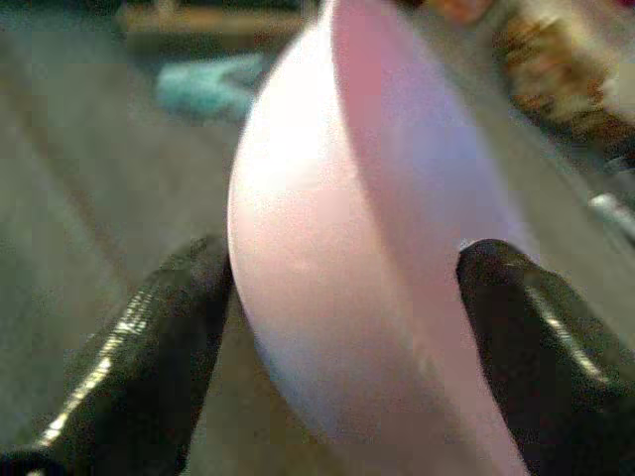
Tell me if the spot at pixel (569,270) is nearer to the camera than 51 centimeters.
Yes
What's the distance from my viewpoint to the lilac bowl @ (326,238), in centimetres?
7.1 centimeters
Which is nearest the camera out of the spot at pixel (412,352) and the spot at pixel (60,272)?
The spot at pixel (412,352)
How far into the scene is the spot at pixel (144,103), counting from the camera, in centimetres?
17.0 centimeters
